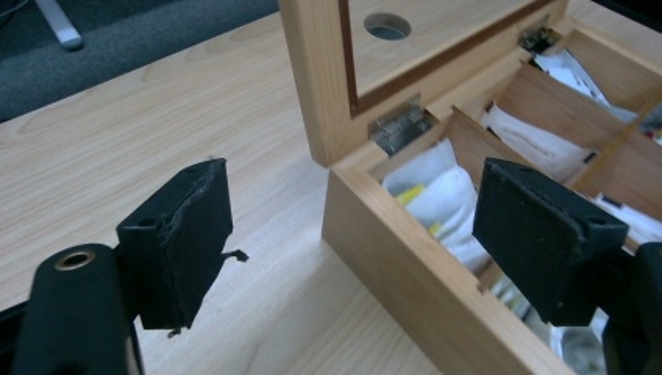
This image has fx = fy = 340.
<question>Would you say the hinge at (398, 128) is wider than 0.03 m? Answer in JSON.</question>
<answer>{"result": false}</answer>
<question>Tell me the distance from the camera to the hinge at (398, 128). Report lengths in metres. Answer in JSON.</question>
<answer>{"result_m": 0.174}</answer>
